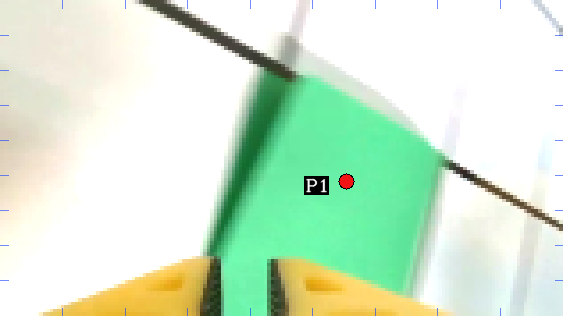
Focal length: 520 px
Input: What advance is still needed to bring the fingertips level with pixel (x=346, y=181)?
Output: 7.4 cm.
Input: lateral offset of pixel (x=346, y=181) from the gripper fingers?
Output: 3.4 cm to the right.
